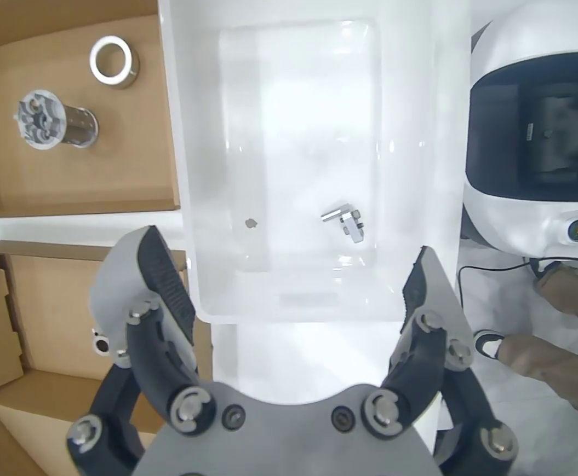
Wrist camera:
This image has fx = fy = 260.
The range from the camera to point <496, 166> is 21.6 in.
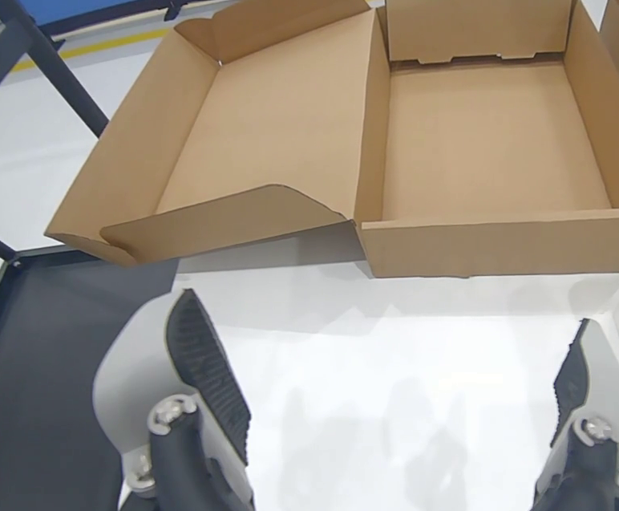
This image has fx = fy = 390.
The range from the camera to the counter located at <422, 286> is 11.5 in.
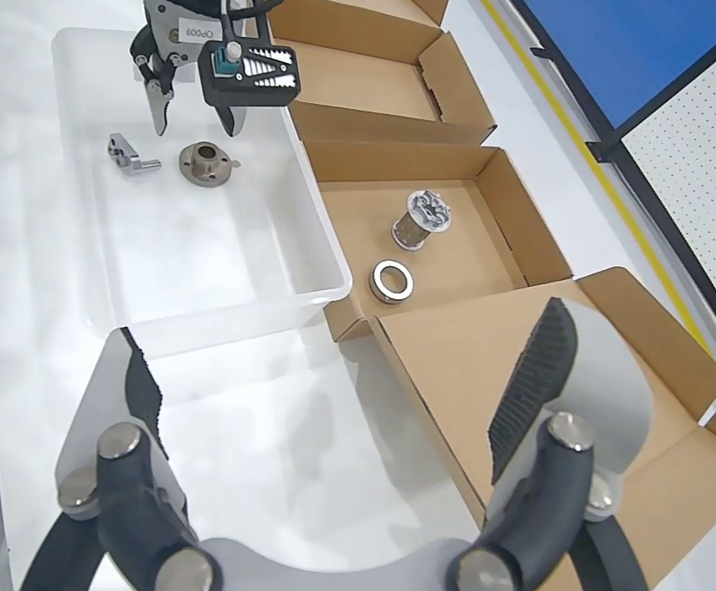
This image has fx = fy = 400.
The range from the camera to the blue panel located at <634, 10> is 71.9 in.
